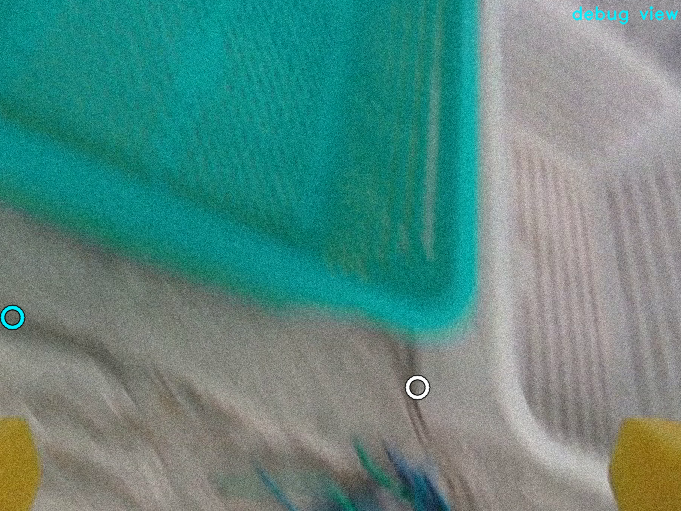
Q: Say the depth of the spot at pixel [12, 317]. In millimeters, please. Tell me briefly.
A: Estimated at 247 millimeters.
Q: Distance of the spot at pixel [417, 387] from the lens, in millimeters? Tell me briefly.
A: Roughly 347 millimeters.
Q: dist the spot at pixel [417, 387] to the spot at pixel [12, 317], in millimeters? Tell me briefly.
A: Roughly 217 millimeters in a straight line.
